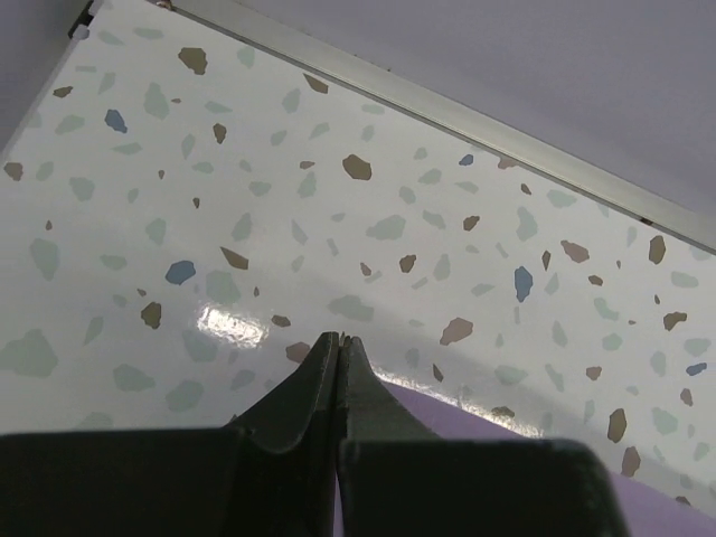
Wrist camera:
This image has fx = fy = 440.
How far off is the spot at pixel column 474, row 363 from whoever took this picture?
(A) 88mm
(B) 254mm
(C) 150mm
(B) 254mm

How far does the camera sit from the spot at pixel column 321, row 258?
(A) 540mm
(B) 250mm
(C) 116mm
(B) 250mm

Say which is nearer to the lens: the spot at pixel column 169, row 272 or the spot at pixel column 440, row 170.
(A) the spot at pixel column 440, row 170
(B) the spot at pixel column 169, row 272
(B) the spot at pixel column 169, row 272

